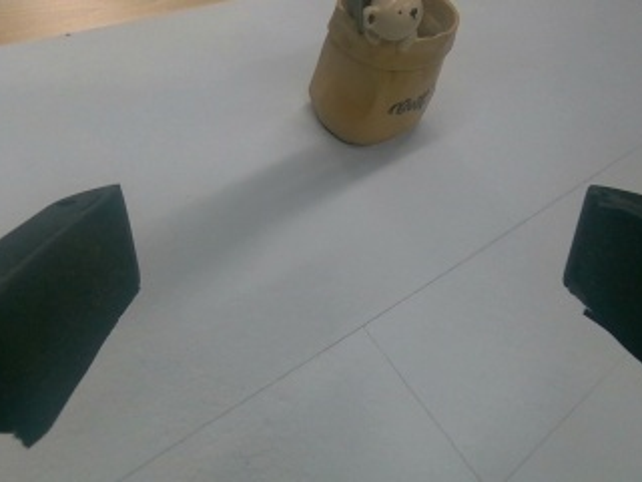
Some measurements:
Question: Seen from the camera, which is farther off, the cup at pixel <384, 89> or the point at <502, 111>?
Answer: the point at <502, 111>

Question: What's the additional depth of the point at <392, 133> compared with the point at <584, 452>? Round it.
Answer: 9 centimeters

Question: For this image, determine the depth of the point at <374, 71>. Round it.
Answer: 25 centimeters

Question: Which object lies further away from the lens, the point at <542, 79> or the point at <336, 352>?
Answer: the point at <542, 79>

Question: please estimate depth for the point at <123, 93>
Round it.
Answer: 29 centimeters

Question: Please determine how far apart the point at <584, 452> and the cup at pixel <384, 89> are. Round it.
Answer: 22 centimeters

